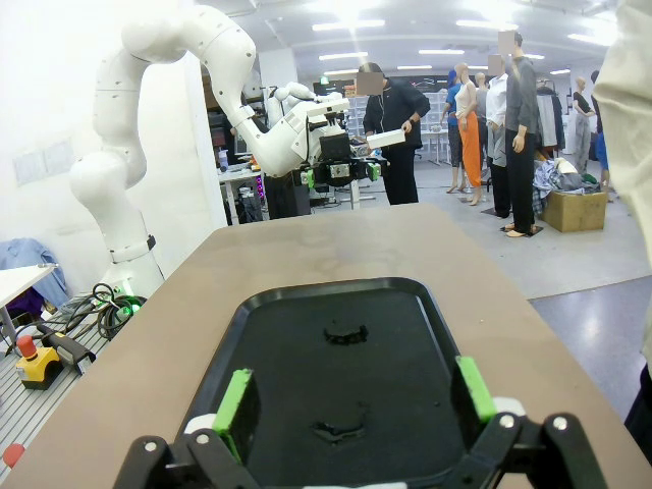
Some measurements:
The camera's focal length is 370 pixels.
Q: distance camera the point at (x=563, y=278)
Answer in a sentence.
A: The point at (x=563, y=278) sits 211 cm from the camera.
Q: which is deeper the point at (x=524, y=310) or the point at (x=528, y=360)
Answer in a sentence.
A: From the camera's viewpoint, the farther of the point at (x=524, y=310) and the point at (x=528, y=360) is the point at (x=524, y=310).
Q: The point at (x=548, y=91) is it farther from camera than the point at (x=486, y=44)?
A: No.
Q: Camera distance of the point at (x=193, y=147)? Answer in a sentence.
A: The camera sees the point at (x=193, y=147) at a depth of 171 cm.
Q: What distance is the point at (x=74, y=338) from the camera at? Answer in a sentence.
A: The camera sees the point at (x=74, y=338) at a depth of 70 cm.
